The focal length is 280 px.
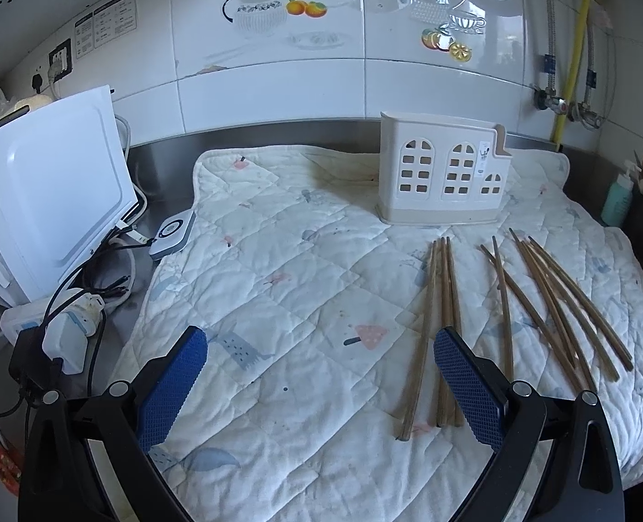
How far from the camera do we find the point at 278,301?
266 mm

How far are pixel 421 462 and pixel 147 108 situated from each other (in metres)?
0.631

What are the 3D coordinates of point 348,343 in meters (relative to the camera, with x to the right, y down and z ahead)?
(0.023, 0.068, 0.225)

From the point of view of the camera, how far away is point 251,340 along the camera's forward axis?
227mm

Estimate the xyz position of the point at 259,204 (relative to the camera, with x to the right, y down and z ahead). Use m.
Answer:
(-0.096, -0.088, 0.424)

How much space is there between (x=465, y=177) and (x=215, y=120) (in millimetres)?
418

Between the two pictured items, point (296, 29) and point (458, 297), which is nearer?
point (458, 297)

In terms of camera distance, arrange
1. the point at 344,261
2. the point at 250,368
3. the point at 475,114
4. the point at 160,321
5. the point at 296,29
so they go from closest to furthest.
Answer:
the point at 250,368, the point at 160,321, the point at 344,261, the point at 296,29, the point at 475,114

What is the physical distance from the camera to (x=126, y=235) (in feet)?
1.211

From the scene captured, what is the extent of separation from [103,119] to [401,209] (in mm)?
483

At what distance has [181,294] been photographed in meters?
0.270

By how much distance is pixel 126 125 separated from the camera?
0.405 m

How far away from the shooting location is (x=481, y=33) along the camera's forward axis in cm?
31.7

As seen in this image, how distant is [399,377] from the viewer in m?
0.197

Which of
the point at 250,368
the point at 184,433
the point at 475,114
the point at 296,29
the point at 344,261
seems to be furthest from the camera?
the point at 475,114

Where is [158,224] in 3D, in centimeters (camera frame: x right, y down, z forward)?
(-28.1, -6.1, 42.6)

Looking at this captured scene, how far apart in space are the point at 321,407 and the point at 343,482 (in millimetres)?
58

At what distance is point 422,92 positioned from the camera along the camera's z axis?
0.404 meters

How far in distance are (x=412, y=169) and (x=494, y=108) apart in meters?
0.301

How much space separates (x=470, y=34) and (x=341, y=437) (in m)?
0.597

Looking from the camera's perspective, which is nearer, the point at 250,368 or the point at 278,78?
the point at 250,368

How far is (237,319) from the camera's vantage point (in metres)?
0.246

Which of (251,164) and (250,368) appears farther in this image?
(251,164)
